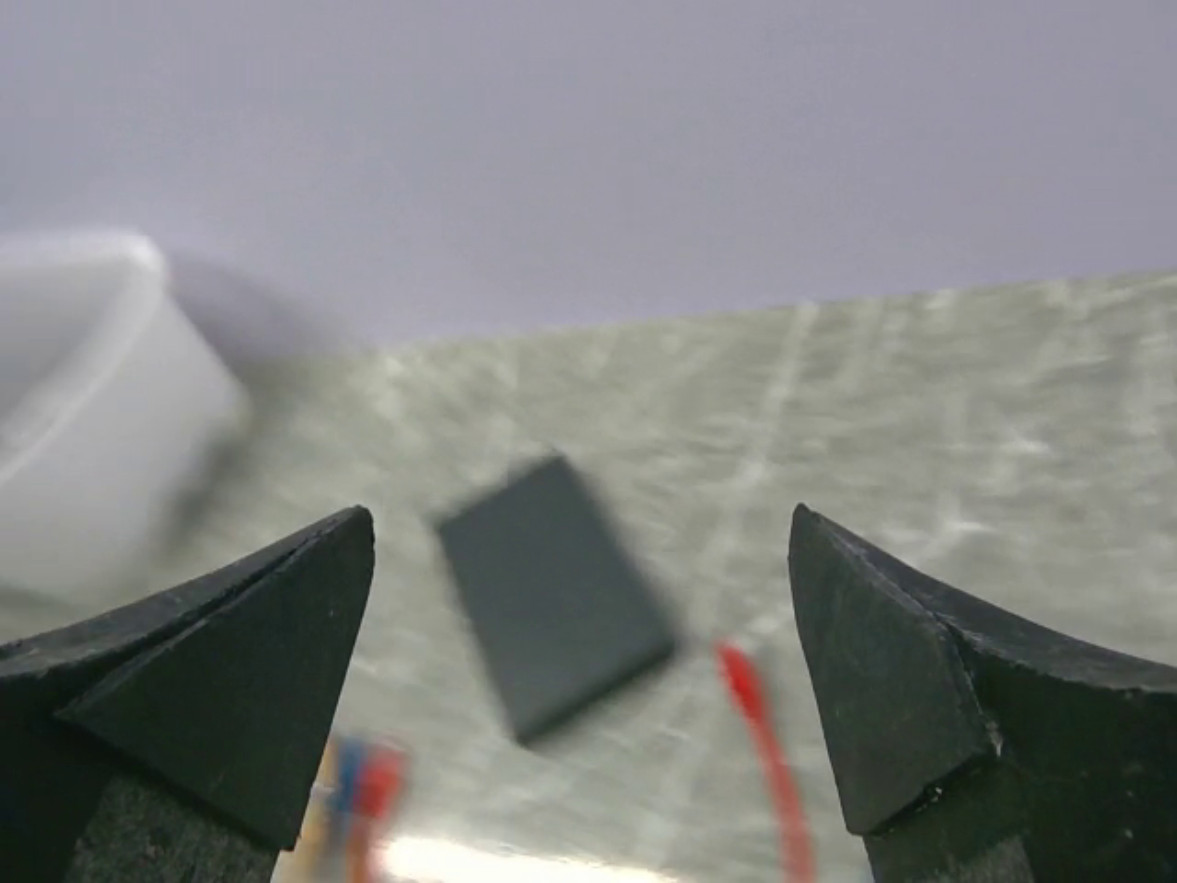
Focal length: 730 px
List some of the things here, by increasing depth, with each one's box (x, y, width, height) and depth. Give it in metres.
red stick: [717, 644, 100, 239]; 0.375 m
white plastic bin: [0, 232, 248, 370]; 0.505 m

